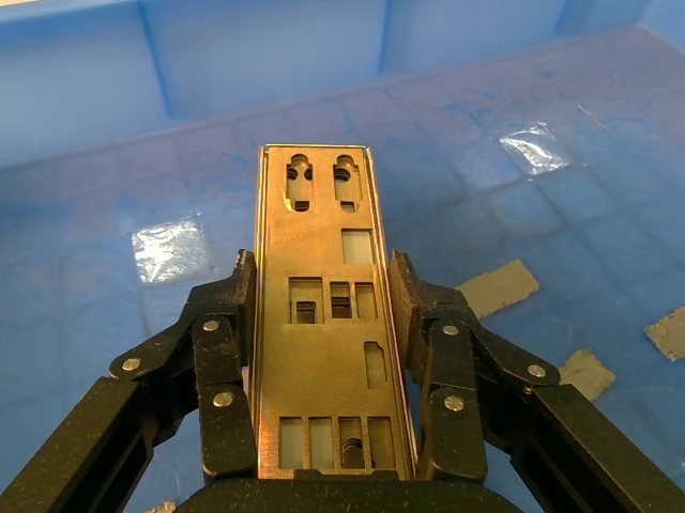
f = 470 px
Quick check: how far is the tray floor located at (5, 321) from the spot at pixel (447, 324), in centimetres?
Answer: The actual distance between the tray floor located at (5, 321) and the spot at pixel (447, 324) is close to 17.0 centimeters.
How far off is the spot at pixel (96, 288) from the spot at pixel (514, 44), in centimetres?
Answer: Taking depth into account, the spot at pixel (514, 44) and the spot at pixel (96, 288) are 28.8 centimeters apart.
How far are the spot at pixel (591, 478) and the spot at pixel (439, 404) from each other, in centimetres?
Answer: The 3D distance between the spot at pixel (591, 478) and the spot at pixel (439, 404) comes to 2.8 centimeters.
